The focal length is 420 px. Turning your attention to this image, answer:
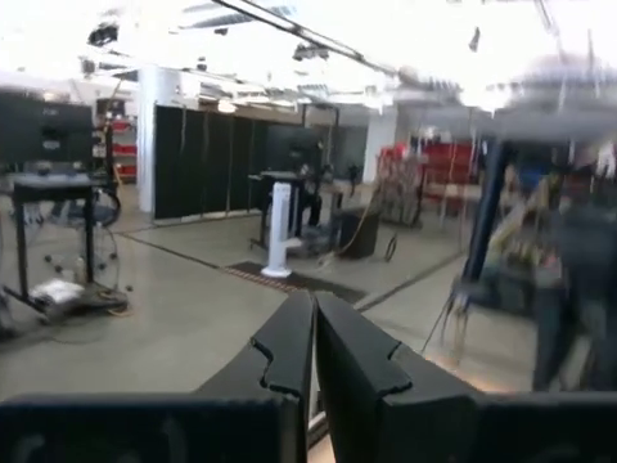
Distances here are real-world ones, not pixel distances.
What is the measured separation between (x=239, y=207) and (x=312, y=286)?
2615mm

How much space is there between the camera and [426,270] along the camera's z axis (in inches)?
170.75

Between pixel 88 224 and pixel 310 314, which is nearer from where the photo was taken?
pixel 310 314

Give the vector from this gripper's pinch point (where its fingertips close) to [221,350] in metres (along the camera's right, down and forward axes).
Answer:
(-0.549, 0.726, 2.456)

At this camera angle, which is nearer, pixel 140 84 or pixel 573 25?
pixel 573 25

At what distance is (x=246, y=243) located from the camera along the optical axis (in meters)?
4.913

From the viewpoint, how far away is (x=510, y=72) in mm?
5020

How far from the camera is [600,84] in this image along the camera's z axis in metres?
4.835

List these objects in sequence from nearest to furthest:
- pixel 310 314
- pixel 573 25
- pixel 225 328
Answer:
1. pixel 310 314
2. pixel 225 328
3. pixel 573 25

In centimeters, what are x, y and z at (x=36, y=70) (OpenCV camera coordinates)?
(-315.5, -187.5, 456.0)

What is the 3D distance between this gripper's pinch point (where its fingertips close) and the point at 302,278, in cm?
376.7

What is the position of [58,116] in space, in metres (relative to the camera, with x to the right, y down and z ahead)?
(-1.708, -0.787, 2.700)

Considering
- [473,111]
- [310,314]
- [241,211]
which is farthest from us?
[241,211]

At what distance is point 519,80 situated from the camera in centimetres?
497.3

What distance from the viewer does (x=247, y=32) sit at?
513.8cm

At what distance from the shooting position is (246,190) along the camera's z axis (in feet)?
19.441

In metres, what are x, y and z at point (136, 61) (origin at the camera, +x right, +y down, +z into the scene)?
(-2.125, -2.107, 4.981)

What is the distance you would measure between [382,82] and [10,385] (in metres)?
4.803

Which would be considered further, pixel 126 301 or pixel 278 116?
pixel 278 116

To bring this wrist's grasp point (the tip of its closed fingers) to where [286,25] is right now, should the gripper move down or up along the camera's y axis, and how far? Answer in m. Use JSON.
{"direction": "up", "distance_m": 1.977}

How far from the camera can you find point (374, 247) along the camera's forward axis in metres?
4.788

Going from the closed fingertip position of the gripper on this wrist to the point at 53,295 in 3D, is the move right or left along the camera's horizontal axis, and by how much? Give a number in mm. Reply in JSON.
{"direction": "left", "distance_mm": 1844}

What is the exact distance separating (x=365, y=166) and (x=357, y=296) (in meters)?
2.361

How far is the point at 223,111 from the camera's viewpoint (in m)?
5.464

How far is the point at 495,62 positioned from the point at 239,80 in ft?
10.018

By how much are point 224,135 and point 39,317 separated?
344.1 centimetres

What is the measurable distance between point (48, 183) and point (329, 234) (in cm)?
280.4
